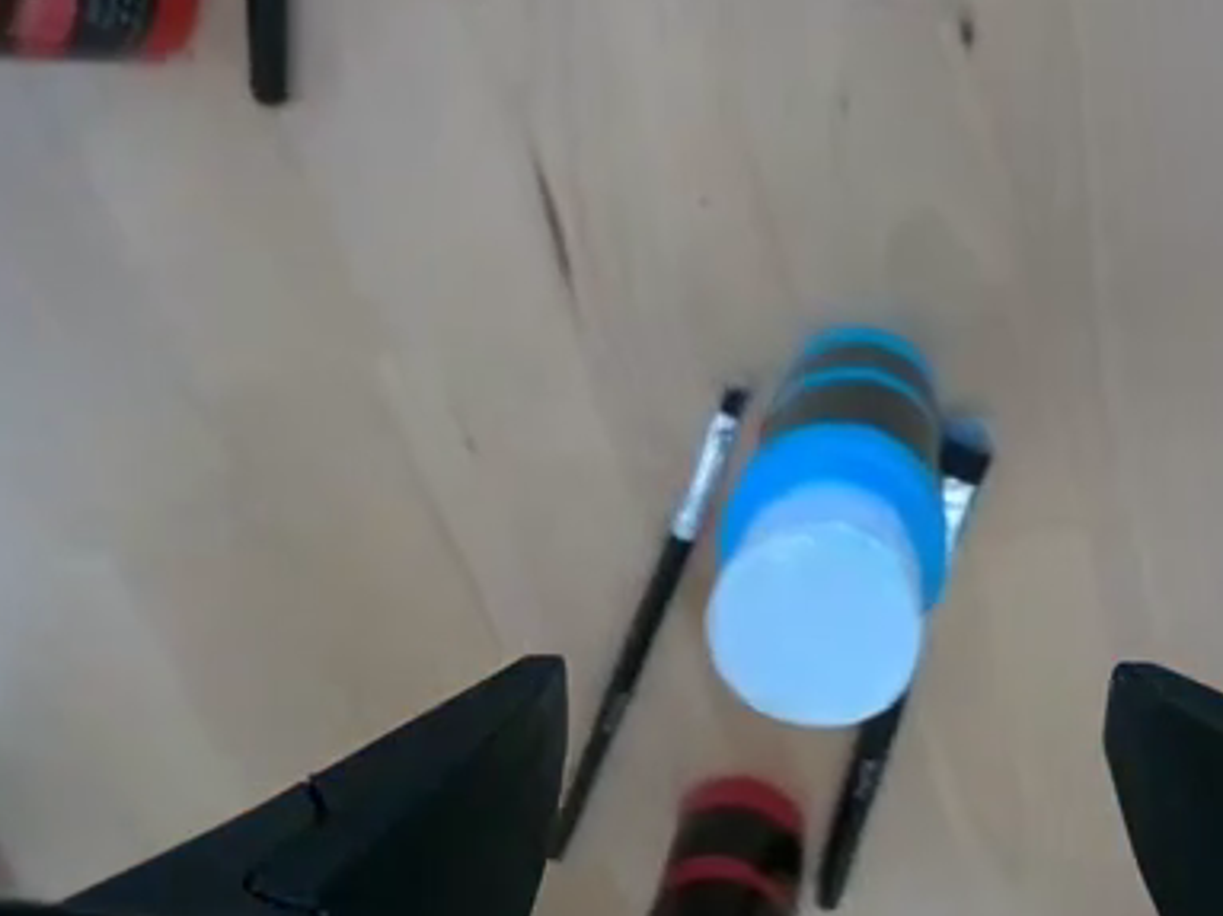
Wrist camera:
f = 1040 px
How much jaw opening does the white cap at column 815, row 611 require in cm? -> 2.6 centimetres
